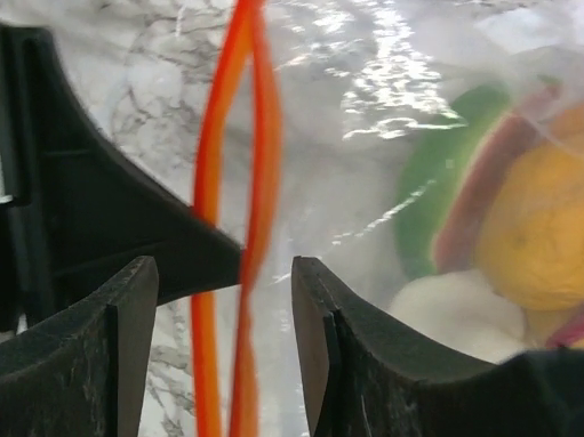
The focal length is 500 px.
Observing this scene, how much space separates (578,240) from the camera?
234mm

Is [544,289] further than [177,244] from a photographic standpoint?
Yes

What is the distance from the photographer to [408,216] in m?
0.333

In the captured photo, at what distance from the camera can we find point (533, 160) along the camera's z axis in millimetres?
256

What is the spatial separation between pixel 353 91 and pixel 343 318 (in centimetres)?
25.5

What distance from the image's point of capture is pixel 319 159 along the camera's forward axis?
1.099ft

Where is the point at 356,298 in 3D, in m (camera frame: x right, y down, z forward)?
(0.013, 0.017, 0.109)

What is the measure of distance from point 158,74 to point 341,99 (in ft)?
0.419

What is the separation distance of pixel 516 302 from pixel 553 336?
0.083ft

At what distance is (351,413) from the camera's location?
0.258 ft

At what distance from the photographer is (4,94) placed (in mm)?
131

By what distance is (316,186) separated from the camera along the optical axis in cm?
33.7

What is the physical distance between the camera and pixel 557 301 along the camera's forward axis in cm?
24.3

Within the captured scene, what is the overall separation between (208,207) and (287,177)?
14.3 cm

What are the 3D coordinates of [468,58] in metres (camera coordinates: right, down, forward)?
(0.110, -0.101, 0.318)

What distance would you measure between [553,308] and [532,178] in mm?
63

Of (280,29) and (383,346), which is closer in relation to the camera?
(383,346)

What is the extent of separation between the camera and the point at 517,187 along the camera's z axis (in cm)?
25.7

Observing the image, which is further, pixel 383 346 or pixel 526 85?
pixel 526 85

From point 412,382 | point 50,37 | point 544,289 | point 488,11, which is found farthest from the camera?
point 488,11

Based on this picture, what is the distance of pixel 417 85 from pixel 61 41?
251mm

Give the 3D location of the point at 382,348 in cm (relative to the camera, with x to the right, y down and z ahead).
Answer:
(1.4, 2.0, 8.0)

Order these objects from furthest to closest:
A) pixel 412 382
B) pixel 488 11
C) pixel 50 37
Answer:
pixel 488 11 → pixel 50 37 → pixel 412 382
